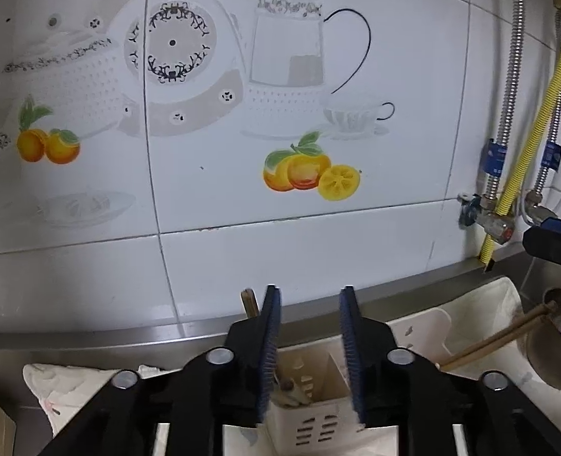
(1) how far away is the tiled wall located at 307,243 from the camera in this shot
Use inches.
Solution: Approximately 12.9 inches.
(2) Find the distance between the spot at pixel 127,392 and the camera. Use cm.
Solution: Roughly 6.4 centimeters.
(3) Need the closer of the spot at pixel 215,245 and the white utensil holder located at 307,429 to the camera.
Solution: The white utensil holder located at 307,429 is closest.
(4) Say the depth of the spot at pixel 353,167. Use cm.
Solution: The depth is 30.2 centimeters.
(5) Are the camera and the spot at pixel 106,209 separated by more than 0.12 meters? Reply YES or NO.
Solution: YES
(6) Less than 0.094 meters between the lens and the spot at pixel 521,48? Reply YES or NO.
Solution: NO
